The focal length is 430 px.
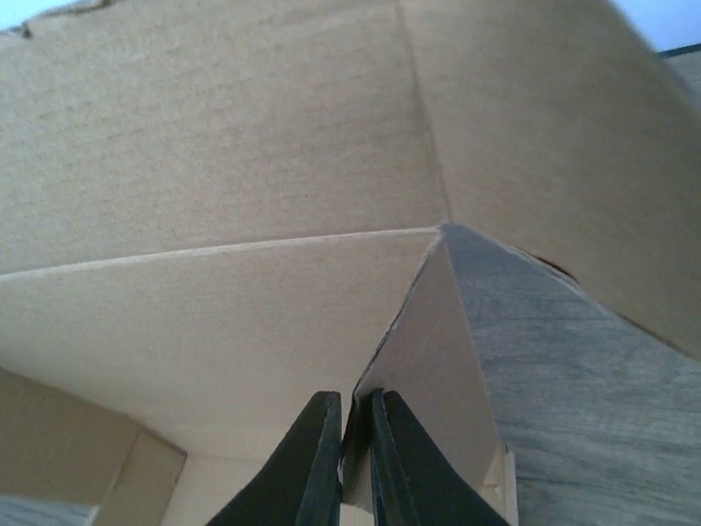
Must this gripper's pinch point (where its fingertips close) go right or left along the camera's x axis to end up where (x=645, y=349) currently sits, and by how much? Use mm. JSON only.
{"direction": "right", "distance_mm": 196}

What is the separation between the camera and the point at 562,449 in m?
0.27

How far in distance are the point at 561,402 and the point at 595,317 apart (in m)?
0.07

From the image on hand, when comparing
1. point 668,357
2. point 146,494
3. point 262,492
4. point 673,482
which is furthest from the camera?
point 146,494

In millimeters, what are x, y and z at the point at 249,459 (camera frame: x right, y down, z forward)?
(-76, 151, 326)

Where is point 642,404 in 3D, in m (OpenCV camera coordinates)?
(0.183, 0.088, 0.264)

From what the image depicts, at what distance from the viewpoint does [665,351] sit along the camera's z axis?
10.85 inches

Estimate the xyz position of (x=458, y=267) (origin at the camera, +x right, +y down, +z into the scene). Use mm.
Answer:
(95, 4, 369)

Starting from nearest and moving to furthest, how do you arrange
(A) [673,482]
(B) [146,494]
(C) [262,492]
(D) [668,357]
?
(C) [262,492], (A) [673,482], (D) [668,357], (B) [146,494]

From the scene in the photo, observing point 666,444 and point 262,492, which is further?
point 666,444

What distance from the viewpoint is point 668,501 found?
23.4 centimetres

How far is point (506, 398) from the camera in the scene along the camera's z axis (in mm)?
294

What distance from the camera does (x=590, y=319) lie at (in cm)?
30.4

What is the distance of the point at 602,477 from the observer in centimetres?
25.0

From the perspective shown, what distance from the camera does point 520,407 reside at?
0.942ft

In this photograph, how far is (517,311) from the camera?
1.074 feet

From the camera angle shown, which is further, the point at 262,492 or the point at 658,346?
the point at 658,346

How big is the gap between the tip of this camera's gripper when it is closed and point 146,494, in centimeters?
29.8

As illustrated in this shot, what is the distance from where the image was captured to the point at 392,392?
9.1 cm

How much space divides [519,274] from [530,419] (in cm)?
11.5

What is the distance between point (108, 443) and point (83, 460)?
0.055 ft

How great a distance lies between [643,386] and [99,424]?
1.185 feet

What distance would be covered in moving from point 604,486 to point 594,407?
4.6cm

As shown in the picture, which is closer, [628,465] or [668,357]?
[628,465]

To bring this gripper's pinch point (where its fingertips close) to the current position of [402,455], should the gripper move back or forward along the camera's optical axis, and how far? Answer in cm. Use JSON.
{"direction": "back", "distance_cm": 2.9}

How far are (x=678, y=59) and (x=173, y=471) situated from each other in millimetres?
593

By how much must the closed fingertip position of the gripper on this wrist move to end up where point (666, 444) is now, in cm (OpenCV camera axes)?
(18.5, 7.2, 15.3)
